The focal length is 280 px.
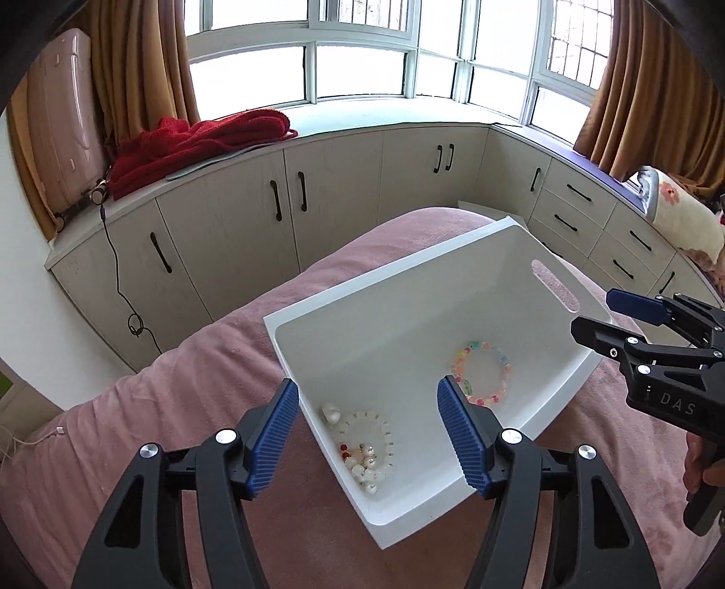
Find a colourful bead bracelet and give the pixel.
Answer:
[482,374]

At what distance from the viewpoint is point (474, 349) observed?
295 millimetres

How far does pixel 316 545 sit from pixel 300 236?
0.833m

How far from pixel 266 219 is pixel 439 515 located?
79.1 centimetres

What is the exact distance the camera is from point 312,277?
0.388 metres

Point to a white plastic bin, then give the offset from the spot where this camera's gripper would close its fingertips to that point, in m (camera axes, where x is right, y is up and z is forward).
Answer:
(408, 281), offset (0.038, 0.062, 0.115)

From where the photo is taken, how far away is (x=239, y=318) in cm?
34.0

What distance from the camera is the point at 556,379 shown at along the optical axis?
0.260 metres

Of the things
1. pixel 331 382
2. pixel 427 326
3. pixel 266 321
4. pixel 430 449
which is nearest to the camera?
pixel 266 321

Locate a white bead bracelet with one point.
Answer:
(367, 448)

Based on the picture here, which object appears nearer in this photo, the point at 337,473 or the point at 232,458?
the point at 232,458

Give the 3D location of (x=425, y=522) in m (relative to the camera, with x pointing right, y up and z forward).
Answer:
(0.034, -0.120, 0.123)

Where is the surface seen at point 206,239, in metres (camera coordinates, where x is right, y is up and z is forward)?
(-0.427, 0.197, 0.642)

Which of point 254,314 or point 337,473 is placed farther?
point 254,314

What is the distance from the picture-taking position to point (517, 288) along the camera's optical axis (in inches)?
12.59

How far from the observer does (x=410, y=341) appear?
1.003ft

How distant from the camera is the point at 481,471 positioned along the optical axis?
6.7 centimetres

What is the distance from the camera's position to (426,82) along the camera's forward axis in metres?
1.349

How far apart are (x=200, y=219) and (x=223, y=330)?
44.8 cm

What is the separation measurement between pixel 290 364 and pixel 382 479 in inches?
5.26
